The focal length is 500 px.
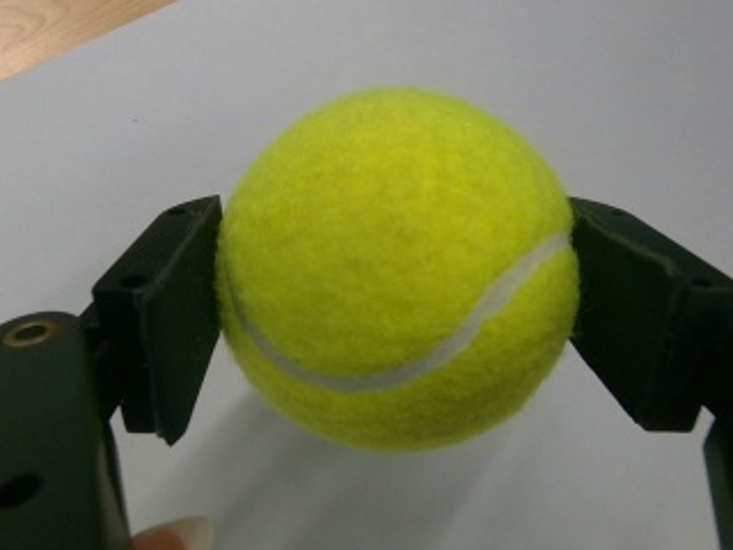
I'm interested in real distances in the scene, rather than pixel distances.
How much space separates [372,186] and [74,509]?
0.153 ft

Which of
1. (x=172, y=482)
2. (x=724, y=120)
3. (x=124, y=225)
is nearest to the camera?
(x=172, y=482)

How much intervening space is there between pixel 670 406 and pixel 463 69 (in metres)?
0.194

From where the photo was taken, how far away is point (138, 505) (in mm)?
133

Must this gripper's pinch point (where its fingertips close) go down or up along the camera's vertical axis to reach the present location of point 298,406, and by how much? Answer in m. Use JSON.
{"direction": "down", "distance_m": 0.024}

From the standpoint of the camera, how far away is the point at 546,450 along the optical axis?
0.155 metres

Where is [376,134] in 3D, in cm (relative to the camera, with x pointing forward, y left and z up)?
(6.5, -0.1, 1.8)

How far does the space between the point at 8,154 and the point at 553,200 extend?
195mm

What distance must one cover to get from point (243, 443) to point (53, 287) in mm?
81

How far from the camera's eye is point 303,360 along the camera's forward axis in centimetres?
6.7

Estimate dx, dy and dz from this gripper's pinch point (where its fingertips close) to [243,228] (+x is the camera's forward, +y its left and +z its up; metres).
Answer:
(-0.037, 0.020, 0.002)

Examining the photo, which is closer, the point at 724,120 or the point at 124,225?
the point at 124,225

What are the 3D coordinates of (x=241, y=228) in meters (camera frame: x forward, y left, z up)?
(0.071, 0.018, 0.007)

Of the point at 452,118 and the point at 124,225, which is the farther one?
the point at 124,225

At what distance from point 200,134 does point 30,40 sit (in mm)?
121

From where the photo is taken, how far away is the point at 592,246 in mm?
90

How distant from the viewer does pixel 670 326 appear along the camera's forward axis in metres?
0.074

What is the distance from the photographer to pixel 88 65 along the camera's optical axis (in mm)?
205

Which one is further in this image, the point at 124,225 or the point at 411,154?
the point at 124,225

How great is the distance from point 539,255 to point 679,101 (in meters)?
0.238

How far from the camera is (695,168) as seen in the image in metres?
0.226

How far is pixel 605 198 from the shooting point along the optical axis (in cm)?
20.9

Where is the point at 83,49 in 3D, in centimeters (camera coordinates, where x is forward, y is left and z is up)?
(20.9, 12.1, 9.7)

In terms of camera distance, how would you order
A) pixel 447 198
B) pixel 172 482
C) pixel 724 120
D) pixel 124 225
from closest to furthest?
pixel 447 198
pixel 172 482
pixel 124 225
pixel 724 120

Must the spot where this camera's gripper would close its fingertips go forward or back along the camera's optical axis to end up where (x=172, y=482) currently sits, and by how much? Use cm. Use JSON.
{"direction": "forward", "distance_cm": 2.9}

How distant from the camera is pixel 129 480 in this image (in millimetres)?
135

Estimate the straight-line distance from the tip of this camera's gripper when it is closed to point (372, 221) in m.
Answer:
0.047
